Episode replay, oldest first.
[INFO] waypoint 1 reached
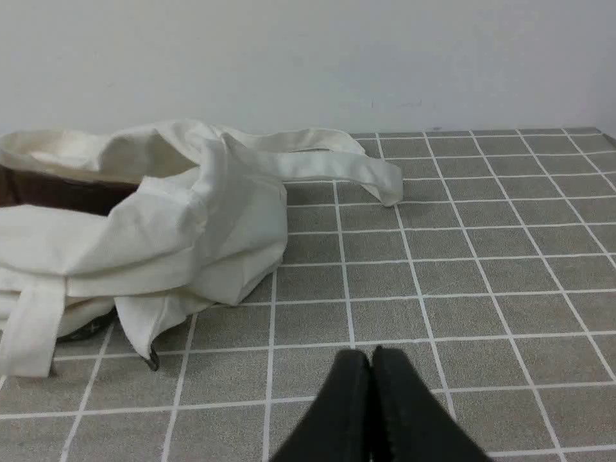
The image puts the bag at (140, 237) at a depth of 30.3 centimeters.
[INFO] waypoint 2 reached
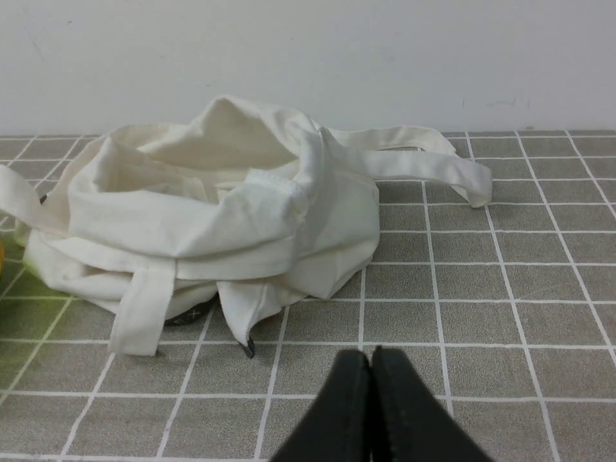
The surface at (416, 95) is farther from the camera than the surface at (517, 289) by 18.3 centimeters.
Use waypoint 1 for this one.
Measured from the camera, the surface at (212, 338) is 37.2 centimeters away.
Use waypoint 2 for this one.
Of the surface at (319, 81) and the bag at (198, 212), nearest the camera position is the bag at (198, 212).
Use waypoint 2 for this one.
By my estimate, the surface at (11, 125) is 62.7 centimeters from the camera.
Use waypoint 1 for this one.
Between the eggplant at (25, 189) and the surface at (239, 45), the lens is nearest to the eggplant at (25, 189).
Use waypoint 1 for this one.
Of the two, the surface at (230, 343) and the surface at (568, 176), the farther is the surface at (568, 176).
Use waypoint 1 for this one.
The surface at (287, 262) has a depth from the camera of 43.6 centimeters.
